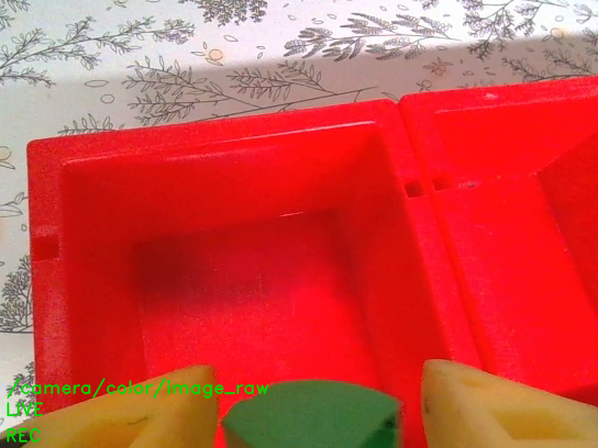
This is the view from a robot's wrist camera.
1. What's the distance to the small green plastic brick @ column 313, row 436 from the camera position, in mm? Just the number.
80
